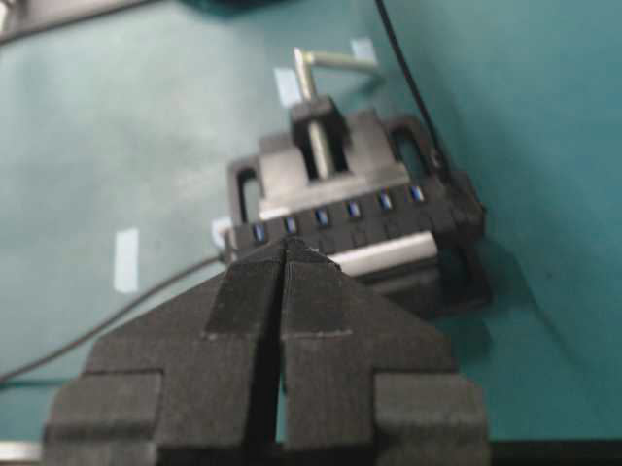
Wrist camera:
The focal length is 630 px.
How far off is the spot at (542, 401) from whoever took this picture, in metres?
Roughly 0.361 metres from the viewpoint.

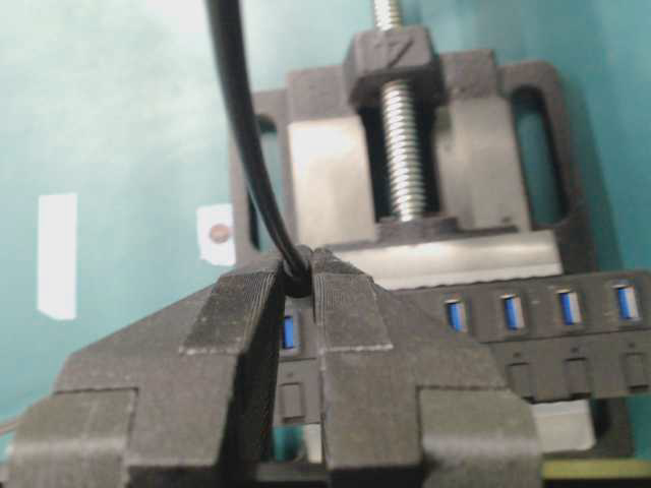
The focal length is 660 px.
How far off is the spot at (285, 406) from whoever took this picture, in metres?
Roughly 0.238 metres from the viewpoint.

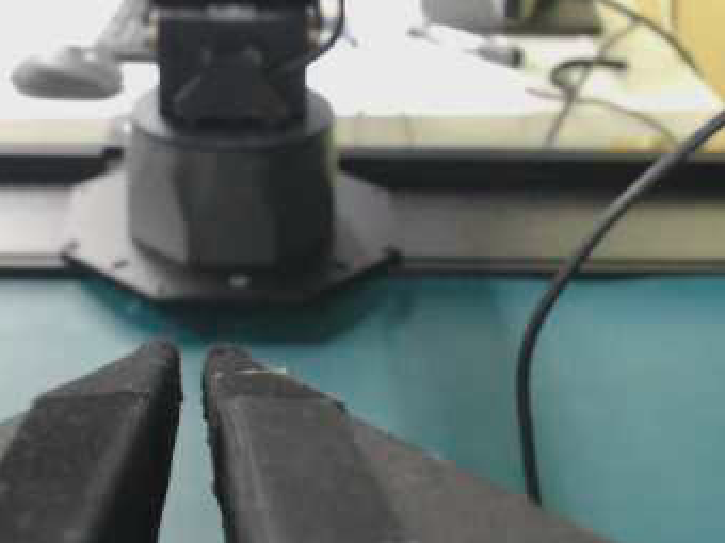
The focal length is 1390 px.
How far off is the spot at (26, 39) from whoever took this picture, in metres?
Roughly 1.205 metres from the viewpoint.

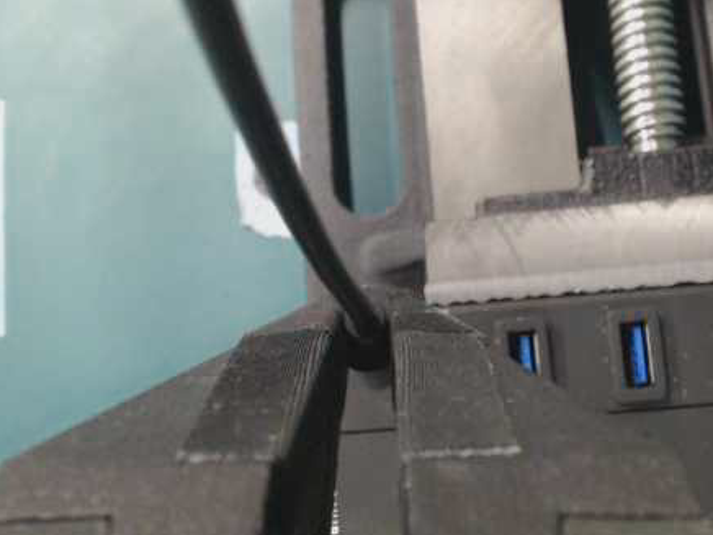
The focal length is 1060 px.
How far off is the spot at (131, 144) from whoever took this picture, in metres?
Roughly 0.278 metres from the viewpoint.

